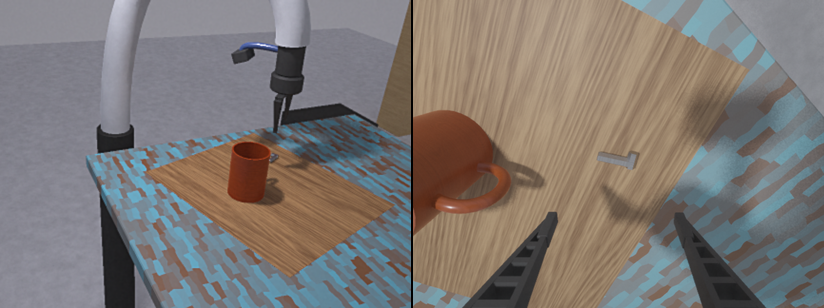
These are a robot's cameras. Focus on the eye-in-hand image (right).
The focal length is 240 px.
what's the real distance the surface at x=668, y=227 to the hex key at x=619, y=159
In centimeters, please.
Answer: My estimate is 10.6cm.
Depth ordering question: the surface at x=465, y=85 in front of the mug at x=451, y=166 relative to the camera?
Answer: Nope.
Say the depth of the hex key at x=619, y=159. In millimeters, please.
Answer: The hex key at x=619, y=159 sits about 229mm away.
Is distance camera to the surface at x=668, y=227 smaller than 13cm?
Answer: Nope.
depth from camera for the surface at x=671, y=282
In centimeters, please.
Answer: The camera is 30.4cm from the surface at x=671, y=282.
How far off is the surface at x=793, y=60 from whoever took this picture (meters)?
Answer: 1.062m from the camera.
